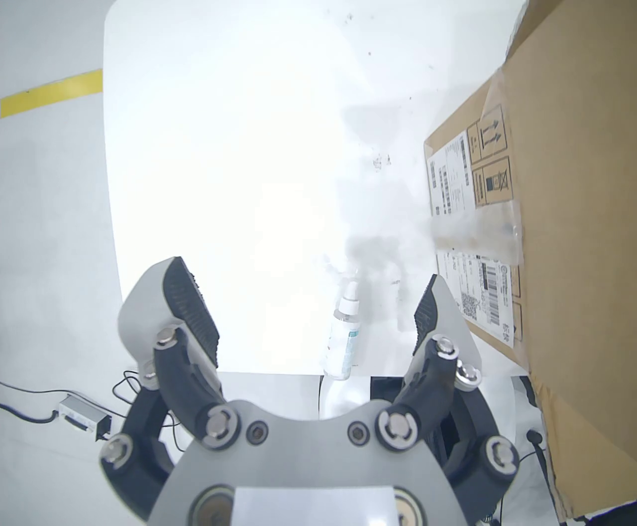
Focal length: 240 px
> More than 2 centimetres wide: is that true of the small spray bottle?
yes
> how long is the small spray bottle
A rough figure will do. Spell it out.
fourteen centimetres
